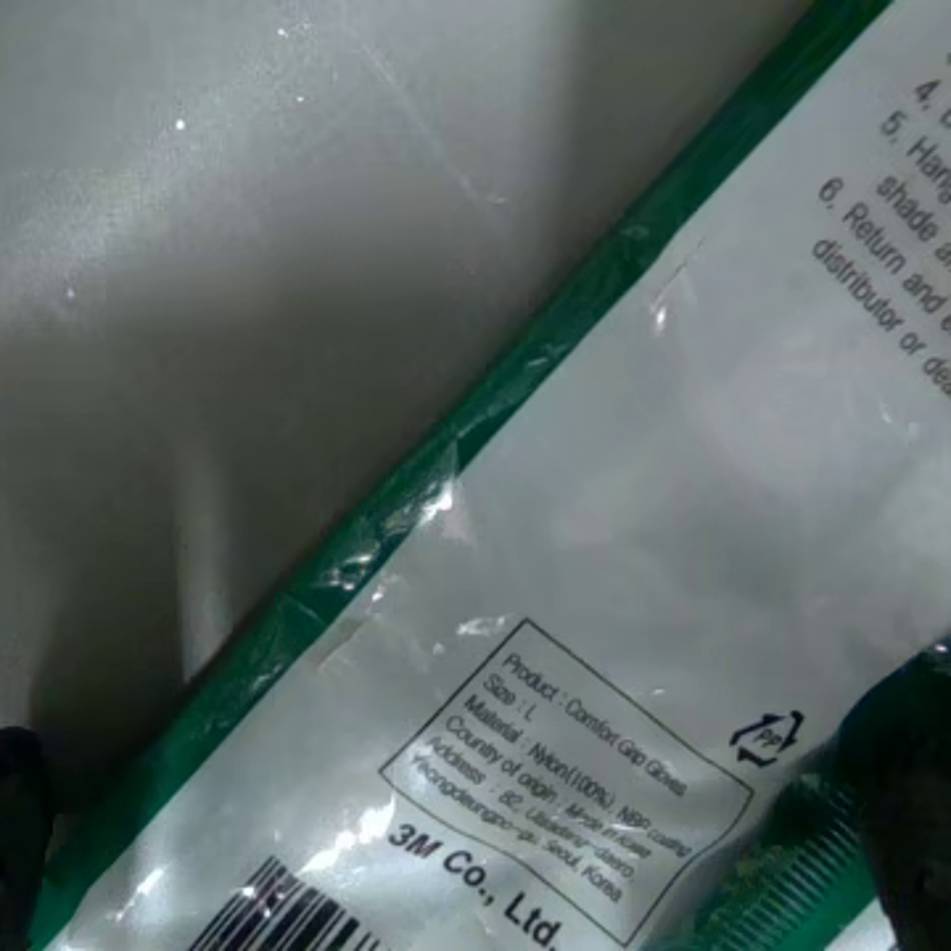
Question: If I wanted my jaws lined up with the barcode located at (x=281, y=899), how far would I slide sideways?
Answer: 18 mm to the left.

